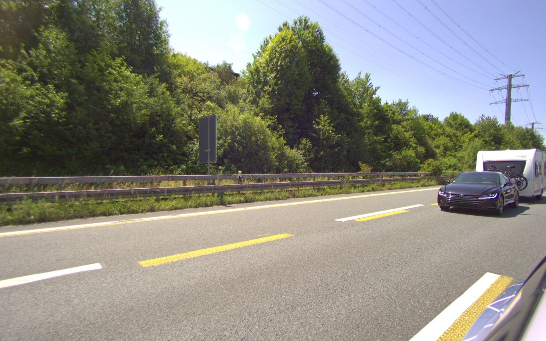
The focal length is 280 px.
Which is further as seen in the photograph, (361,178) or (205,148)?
(361,178)

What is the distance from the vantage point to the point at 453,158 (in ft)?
115

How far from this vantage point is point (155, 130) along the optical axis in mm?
15174

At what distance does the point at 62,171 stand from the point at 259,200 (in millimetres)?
8480

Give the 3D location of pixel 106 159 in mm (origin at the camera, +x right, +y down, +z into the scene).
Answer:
(-7661, -334, 13255)

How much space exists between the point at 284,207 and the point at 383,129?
2619 centimetres

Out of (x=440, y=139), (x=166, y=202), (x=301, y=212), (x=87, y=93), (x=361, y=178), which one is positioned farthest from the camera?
(x=440, y=139)

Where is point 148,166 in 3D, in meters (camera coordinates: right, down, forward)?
(-6.17, -0.03, 14.39)

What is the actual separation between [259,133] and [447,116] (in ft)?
194

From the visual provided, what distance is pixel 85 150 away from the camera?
12.6m

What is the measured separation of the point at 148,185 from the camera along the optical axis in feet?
40.6

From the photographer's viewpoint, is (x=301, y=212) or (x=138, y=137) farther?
(x=138, y=137)

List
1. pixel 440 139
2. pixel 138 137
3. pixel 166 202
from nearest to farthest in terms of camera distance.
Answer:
pixel 166 202 < pixel 138 137 < pixel 440 139

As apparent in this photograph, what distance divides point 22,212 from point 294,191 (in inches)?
424

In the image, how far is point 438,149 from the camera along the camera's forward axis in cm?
3657

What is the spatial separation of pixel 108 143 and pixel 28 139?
2913 mm

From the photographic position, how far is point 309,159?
875 inches

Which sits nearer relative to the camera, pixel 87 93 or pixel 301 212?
pixel 301 212

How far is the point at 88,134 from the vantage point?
1246 cm

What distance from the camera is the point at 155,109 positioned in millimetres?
15521

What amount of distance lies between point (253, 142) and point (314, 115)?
1125cm

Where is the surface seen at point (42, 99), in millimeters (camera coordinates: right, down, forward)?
(-9657, -2782, 12011)

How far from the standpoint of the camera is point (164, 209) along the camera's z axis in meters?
9.97
